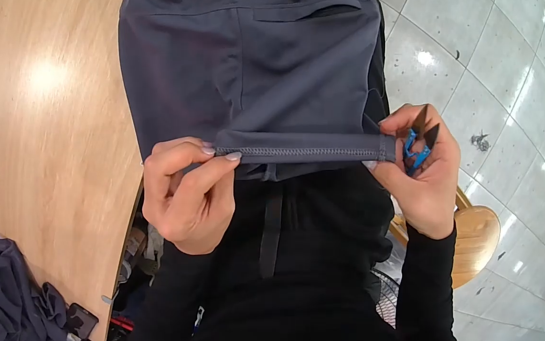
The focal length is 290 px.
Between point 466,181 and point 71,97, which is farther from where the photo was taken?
point 466,181

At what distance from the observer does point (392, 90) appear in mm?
1140

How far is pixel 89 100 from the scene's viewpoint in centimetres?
34.1

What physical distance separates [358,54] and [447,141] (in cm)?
12.7

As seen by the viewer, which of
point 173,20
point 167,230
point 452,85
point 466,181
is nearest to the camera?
point 167,230

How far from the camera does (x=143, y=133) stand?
357 millimetres

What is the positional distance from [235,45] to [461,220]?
66.5 cm

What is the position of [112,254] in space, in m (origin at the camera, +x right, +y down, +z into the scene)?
(-0.280, 0.148, 0.448)

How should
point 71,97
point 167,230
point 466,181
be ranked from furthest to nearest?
point 466,181, point 71,97, point 167,230

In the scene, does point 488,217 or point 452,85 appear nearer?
point 488,217

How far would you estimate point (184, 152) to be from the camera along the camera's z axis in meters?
0.23

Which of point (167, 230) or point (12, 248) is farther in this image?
point (12, 248)

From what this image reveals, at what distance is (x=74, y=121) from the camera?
0.35 meters

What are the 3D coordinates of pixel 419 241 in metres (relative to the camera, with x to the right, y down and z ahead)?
(0.180, 0.085, 0.318)

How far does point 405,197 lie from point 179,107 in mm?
277

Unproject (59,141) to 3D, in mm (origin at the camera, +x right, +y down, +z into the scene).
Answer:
(-325, -46, 362)

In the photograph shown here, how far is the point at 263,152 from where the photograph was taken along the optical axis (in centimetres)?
25.9

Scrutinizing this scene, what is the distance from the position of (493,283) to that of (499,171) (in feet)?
3.68

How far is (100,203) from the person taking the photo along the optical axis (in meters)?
0.41

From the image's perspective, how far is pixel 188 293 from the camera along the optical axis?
0.35m

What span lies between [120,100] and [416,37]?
1.15m

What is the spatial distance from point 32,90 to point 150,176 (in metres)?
0.32

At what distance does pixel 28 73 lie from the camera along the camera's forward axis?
0.32m
